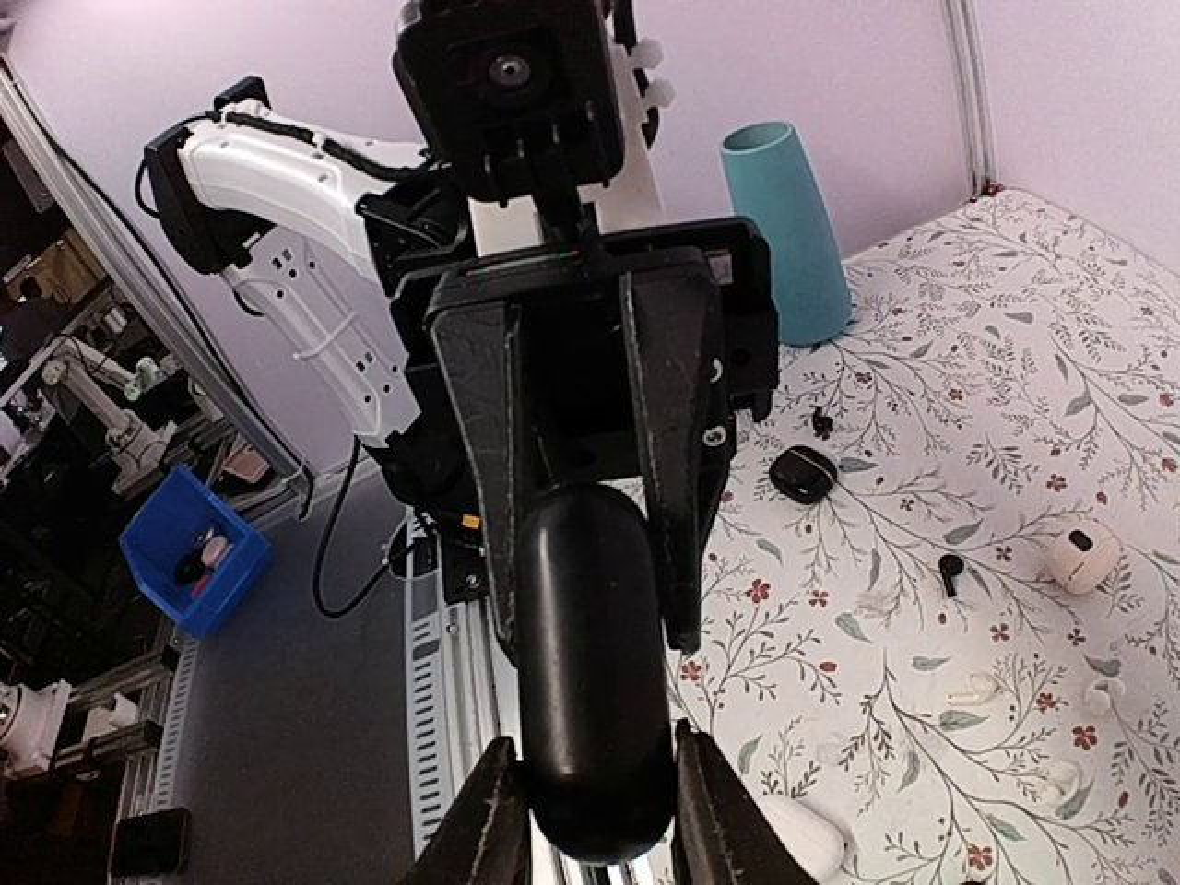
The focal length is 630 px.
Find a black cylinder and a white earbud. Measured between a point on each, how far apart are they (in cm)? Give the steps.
Black cylinder: pixel (600, 769), depth ≈ 8.0 cm
White earbud: pixel (985, 686), depth ≈ 31.3 cm
Difference across the image ≈ 26.2 cm
Depth difference = 31.3 − 8.0 = 23.3 cm
Distance = √(difference across the image² + depth difference²) = √(26.2² + 23.3²) = 35.1 cm
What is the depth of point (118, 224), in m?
0.532
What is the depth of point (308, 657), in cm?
57.0
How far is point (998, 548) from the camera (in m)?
0.378
